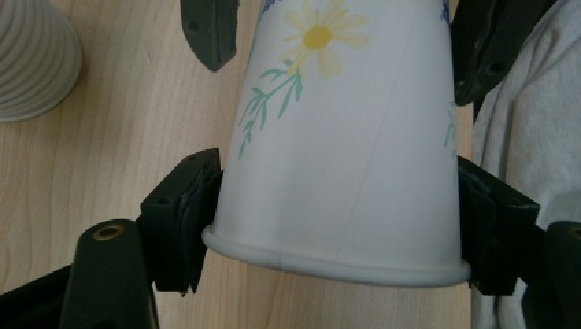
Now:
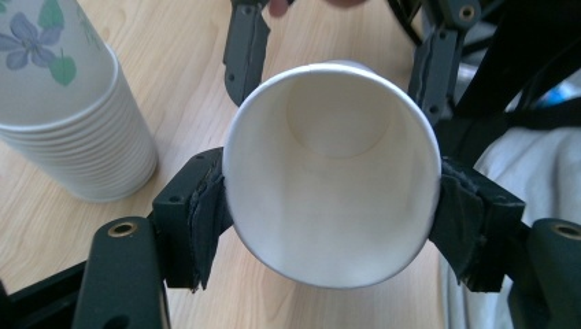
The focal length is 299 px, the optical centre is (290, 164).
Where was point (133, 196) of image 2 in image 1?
[58, 108]
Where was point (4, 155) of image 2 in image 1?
out of view
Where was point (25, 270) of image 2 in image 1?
out of view
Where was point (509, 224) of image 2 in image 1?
on the gripper
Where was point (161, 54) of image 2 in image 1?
out of view
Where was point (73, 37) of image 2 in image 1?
out of view
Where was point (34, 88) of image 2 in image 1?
out of view
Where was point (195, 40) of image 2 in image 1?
out of view
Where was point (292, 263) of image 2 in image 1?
[278, 235]
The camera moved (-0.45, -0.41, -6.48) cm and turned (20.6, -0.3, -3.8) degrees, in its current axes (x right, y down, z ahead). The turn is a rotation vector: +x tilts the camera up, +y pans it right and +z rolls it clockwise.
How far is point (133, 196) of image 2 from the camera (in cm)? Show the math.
Same point in image 1: (58, 108)
Lens distortion: small
With the camera's turn undone = (58, 108) rotated by (-20.6, 0.3, 3.8) degrees = (64, 201)
Parallax in x = 64 - 133 = -69 px
Pixels from centre = 64 - 290 = -226 px
Depth = (focal length * move right - pixels from centre * move ahead) / parallax = (299 * (-0.45) - (-226) * (-6.48)) / (-69) = (-134.55 - 1464.48) / (-69) = -1599.03 / (-69) = 23.2 cm
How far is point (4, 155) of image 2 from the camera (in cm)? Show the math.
Same point in image 1: out of view, so can't triangulate
Depth: about 23.0 cm
